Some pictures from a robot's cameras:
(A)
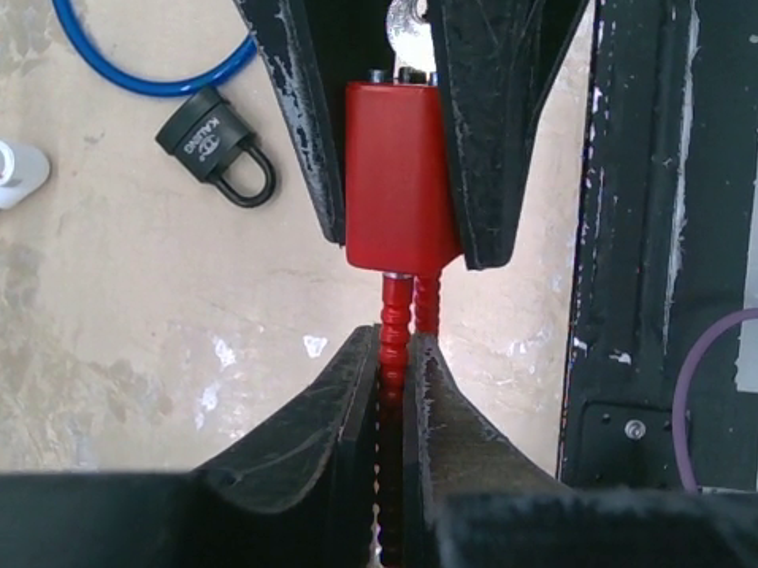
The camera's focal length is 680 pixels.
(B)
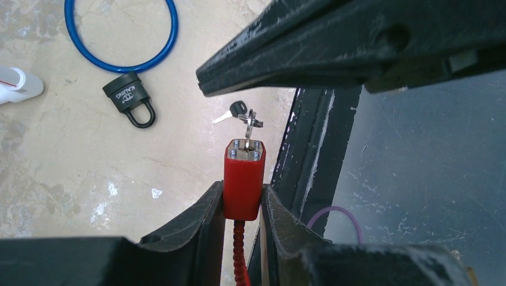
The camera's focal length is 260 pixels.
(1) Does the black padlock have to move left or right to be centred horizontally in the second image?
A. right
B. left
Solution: A
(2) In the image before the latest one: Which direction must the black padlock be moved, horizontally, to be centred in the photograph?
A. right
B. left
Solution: A
